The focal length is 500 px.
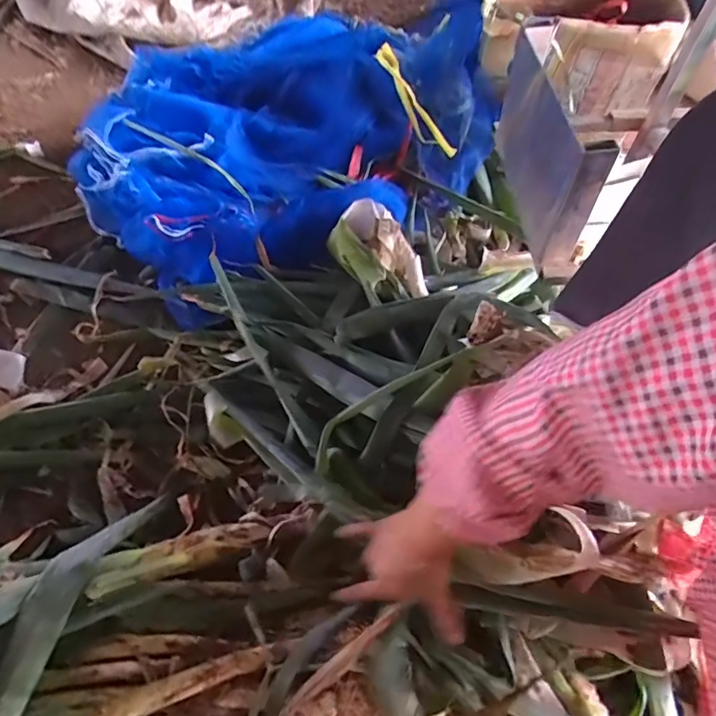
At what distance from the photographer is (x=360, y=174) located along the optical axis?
935mm

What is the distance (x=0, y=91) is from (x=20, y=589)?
42.01 inches

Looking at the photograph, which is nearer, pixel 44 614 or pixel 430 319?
pixel 44 614

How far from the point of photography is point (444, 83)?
2.946 ft

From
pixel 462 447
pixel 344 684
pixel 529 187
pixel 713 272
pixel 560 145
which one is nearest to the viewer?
pixel 713 272

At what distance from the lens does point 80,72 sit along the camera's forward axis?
3.603 ft

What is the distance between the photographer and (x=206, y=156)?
0.805 m

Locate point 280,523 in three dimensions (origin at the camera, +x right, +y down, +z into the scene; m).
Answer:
(-0.094, 0.202, 0.605)

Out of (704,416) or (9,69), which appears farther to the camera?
(9,69)

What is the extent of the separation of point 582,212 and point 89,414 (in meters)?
0.697

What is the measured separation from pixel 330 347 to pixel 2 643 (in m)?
0.462

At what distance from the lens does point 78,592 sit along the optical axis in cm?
48.9

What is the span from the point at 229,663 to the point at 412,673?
191 millimetres

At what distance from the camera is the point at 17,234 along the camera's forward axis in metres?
0.860

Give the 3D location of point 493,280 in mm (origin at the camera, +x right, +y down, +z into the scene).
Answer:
(205, -116, 750)

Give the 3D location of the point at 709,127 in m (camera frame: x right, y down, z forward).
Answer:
(0.302, -0.198, 0.427)

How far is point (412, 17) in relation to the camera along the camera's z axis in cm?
118.9

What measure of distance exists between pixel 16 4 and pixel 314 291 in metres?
1.077

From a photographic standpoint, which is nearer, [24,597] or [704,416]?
[704,416]

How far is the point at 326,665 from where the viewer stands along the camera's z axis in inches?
18.70

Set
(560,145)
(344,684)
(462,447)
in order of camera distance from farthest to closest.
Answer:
(560,145) > (344,684) > (462,447)

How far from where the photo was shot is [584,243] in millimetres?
651

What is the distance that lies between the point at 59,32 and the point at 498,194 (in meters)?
1.020
